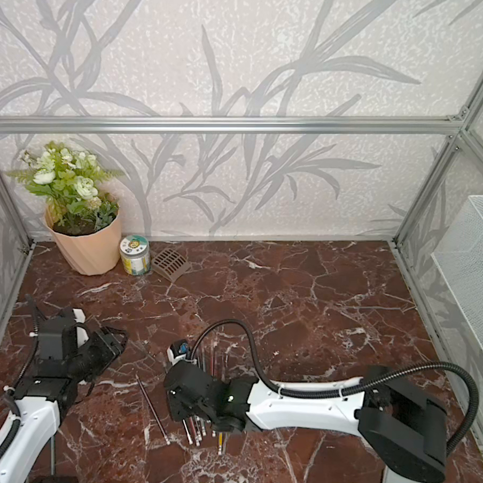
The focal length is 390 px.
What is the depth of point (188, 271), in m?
1.154
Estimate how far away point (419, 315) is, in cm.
106.1
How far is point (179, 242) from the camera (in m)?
1.235
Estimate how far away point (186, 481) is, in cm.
79.8
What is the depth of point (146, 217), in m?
1.213
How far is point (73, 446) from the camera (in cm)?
84.3
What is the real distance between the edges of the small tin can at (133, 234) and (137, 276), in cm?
11.9
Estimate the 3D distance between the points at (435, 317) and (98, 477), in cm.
96.8
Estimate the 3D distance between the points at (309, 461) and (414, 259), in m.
0.738
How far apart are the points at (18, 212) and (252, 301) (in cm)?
74.2
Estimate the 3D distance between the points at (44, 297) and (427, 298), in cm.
109.5
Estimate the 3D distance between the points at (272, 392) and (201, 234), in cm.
75.5
